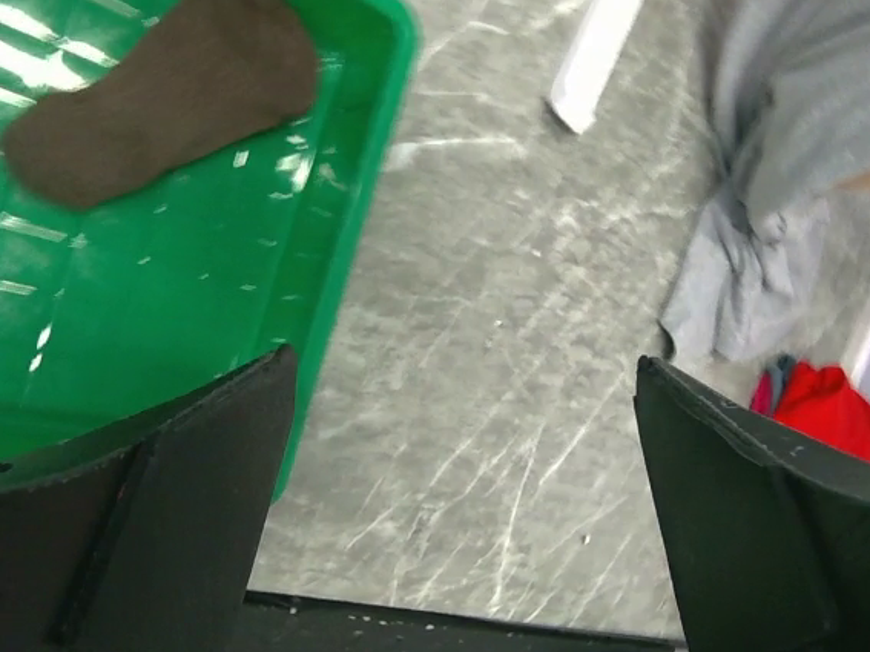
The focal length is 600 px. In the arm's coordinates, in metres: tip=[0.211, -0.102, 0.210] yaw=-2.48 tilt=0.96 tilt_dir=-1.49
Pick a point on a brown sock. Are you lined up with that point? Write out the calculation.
Brown sock: at (223, 69)
Spot straight below the gripper: (238, 289)
Error right in the picture: about -0.008 m
Error up in the picture: about 0.104 m
Picture right, in the arm's axes = (cos(yaw), sin(yaw)) = (cos(-2.48), sin(-2.48)) = (-0.789, -0.614)
Picture up, in the arm's axes = (-sin(yaw), cos(yaw)) = (0.614, -0.789)
Move = error right * picture right + error up * picture up = -0.008 * (-0.789, -0.614) + 0.104 * (0.614, -0.789) = (0.070, -0.077) m
Target = tip + move = (0.211, -0.102) + (0.070, -0.077) = (0.281, -0.179) m
Length of the move = sqrt(0.070^2 + (-0.077)^2) = 0.104 m
Lined up (within 0.02 m)? 0.104 >= 0.02, so no
